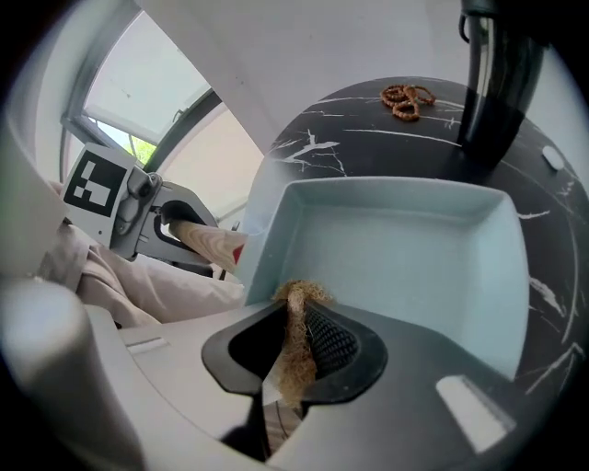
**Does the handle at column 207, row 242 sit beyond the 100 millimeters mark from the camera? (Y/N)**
Y

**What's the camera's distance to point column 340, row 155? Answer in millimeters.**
171

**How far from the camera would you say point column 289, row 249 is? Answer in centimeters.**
13

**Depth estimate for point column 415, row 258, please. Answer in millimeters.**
86

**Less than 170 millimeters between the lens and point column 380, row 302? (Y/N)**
Y

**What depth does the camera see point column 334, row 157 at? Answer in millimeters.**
174

